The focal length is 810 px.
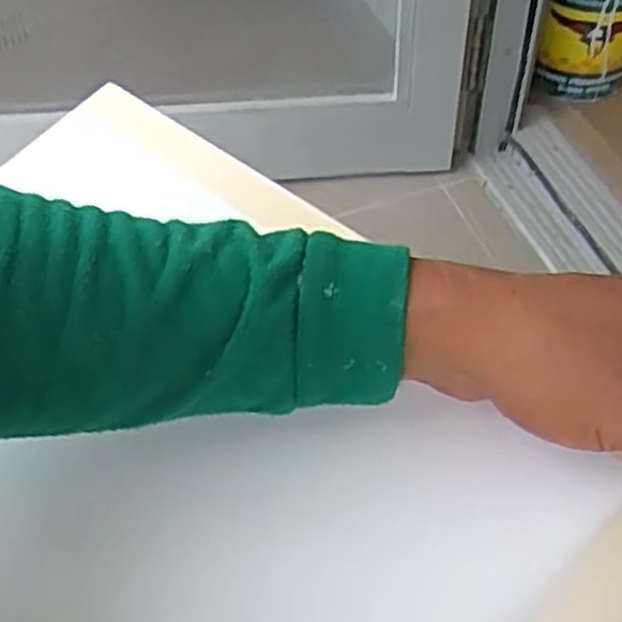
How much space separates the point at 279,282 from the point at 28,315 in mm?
87

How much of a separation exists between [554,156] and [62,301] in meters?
0.93

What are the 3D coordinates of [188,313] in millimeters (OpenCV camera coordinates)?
(-44, 1, 291)

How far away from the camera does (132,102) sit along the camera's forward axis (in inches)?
19.43

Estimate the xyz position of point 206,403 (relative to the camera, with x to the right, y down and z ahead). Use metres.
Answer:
(-0.041, 0.036, 0.312)

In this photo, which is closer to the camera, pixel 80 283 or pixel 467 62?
pixel 80 283

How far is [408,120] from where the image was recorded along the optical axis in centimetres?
107.2

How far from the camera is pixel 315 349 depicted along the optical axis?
0.982 feet

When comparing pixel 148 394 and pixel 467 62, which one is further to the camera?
pixel 467 62

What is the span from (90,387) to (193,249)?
0.06 metres

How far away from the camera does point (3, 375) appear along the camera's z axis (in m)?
0.29

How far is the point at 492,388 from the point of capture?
295mm

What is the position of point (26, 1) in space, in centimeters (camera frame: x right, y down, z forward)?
(-49.3, -53.2, 144.6)

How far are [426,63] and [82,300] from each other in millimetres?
828

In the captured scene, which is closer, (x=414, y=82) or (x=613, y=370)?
(x=613, y=370)

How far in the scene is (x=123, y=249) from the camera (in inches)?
11.66

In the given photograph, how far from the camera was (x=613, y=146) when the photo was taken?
1.10m

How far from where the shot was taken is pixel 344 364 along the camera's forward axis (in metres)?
0.30

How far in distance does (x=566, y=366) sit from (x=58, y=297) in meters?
0.18

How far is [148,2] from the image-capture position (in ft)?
5.04

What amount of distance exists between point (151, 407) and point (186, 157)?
0.680 feet
